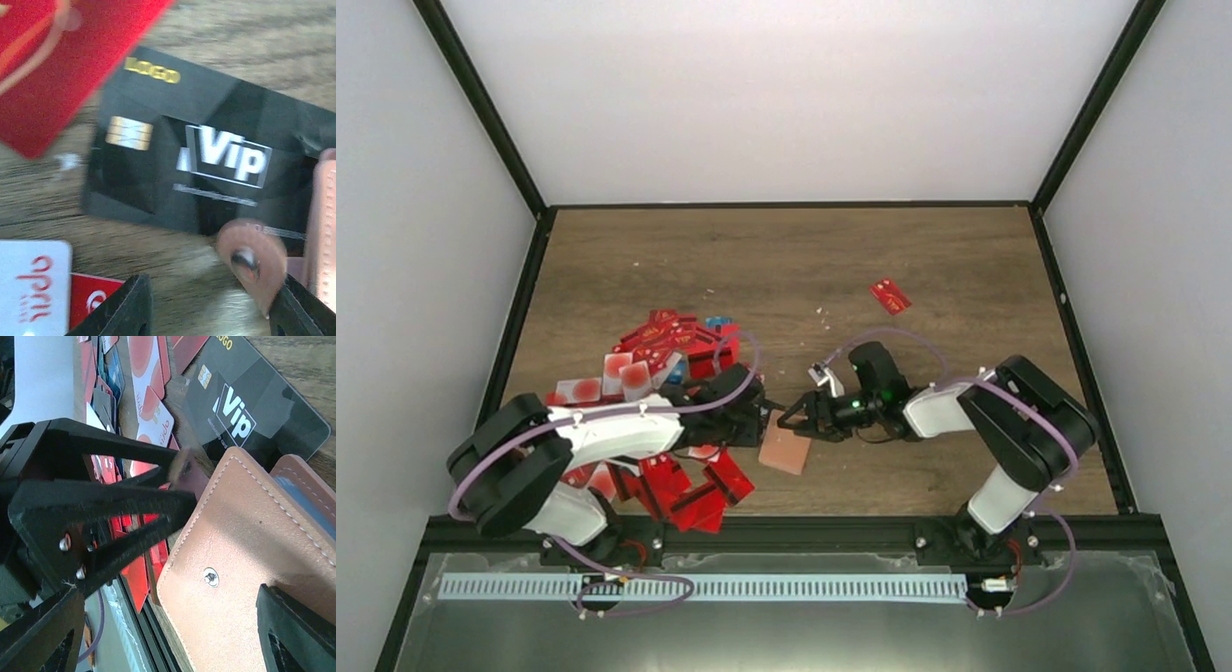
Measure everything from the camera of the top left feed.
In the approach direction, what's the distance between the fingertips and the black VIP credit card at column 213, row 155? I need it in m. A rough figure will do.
0.02 m
